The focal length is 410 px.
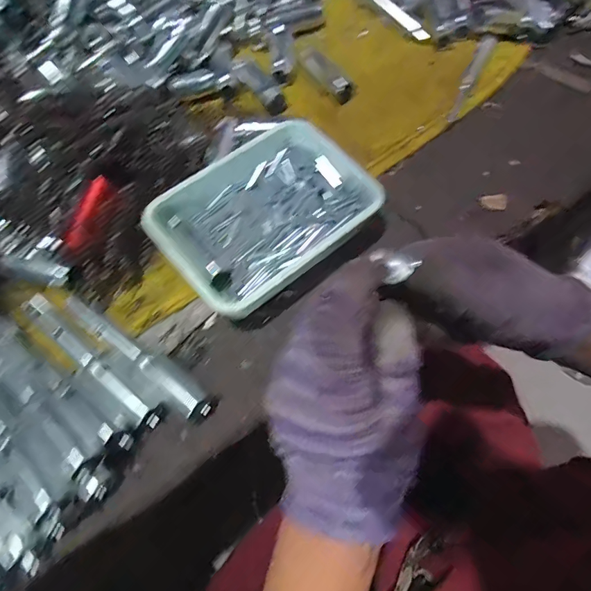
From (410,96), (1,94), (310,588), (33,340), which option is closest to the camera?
(310,588)

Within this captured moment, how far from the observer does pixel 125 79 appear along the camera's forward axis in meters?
0.39

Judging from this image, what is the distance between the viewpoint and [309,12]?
1.589 feet

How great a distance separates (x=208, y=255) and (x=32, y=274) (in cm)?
14.5

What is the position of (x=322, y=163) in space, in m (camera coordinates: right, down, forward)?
(0.024, -0.121, 0.377)

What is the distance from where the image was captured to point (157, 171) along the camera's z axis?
37.2 cm

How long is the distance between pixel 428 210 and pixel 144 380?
0.40 m

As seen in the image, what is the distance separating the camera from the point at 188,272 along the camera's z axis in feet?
1.04

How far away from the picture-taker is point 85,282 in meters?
0.34

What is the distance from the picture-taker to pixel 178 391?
0.30 meters

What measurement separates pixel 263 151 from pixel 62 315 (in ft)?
0.74

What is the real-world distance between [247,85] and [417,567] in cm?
45.3

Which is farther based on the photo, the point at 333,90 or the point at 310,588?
the point at 333,90

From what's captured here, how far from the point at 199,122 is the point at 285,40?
15.0 centimetres

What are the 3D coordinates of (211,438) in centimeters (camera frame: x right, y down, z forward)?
(-6.5, 11.0, 31.8)

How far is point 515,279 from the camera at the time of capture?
239 millimetres

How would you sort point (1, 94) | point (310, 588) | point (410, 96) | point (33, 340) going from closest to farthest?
1. point (310, 588)
2. point (33, 340)
3. point (1, 94)
4. point (410, 96)

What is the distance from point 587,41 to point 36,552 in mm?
716

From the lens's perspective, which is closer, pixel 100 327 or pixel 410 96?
pixel 100 327

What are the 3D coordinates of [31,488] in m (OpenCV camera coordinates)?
(-0.162, 0.119, 0.254)

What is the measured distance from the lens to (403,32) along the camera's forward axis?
0.49 m

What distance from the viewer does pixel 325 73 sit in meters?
0.44

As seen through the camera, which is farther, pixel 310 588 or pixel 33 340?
pixel 33 340
